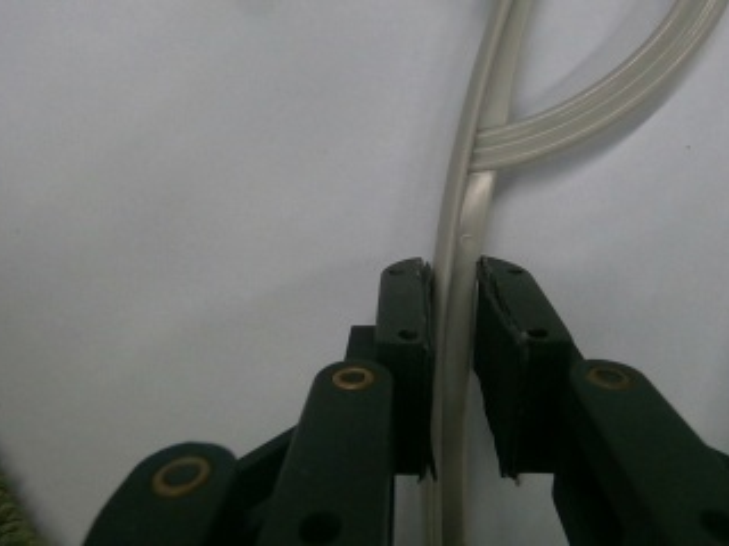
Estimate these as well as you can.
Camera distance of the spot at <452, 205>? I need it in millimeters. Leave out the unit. 95
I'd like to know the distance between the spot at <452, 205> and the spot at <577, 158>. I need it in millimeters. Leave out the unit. 39
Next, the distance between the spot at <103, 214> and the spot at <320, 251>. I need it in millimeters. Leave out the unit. 54
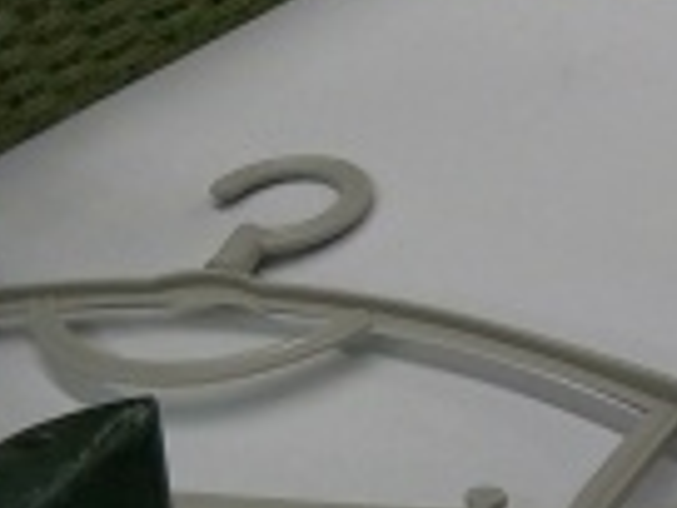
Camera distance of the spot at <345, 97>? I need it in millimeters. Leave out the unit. 470
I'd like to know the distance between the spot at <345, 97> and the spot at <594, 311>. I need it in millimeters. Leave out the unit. 184
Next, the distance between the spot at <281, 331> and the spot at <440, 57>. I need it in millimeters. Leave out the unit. 179
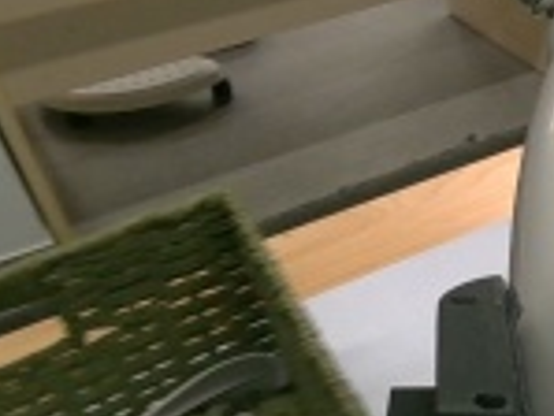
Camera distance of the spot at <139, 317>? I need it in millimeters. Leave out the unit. 387
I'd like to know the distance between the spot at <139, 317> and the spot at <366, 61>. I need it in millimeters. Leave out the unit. 1807
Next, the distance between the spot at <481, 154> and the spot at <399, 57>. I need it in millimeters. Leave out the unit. 516
